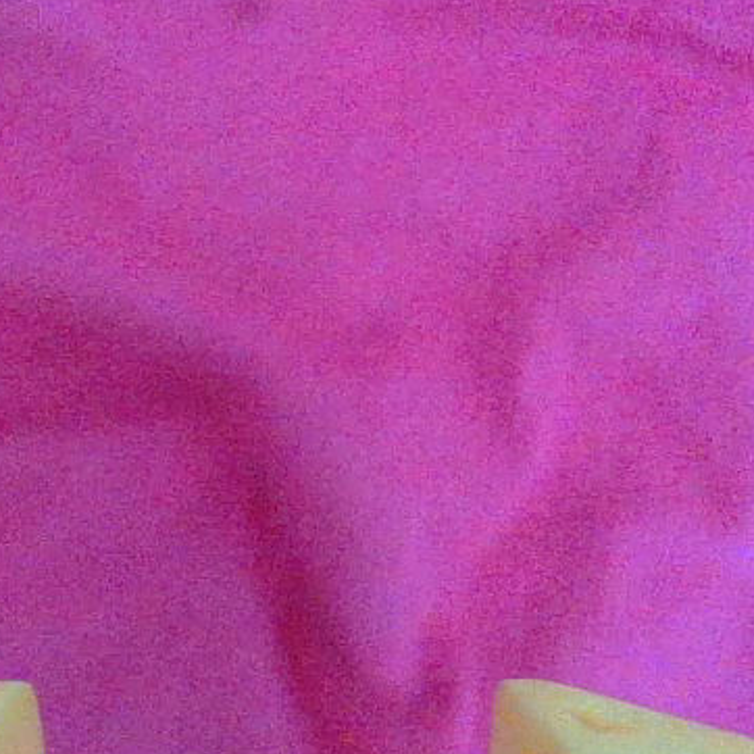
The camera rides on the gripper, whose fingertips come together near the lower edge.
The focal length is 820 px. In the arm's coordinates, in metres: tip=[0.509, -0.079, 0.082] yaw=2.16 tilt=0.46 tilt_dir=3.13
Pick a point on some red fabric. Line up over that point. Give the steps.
Red fabric: at (292, 288)
Spot straight below the gripper: (183, 592)
Offset right in the image ≈ 0.020 m
Offset up in the image ≈ 0.053 m
Image right, in the arm's axes = (cos(yaw), sin(yaw)) = (cos(2.16), sin(2.16)) = (-0.556, 0.831)
Image up, in the arm's axes = (-sin(yaw), cos(yaw)) = (-0.831, -0.556)
Move = offset right × image right + offset up × image up = 0.020 × (-0.556, 0.831) + 0.053 × (-0.831, -0.556) = (-0.055, -0.013) m
Target = tip + move = (0.509, -0.079) + (-0.055, -0.013) = (0.454, -0.092) m
Distance to move = √((-0.055)² + (-0.013)²) = 0.057 m
Lined up to begin with (within 0.02 m)? 0.057 ≥ 0.02, so no
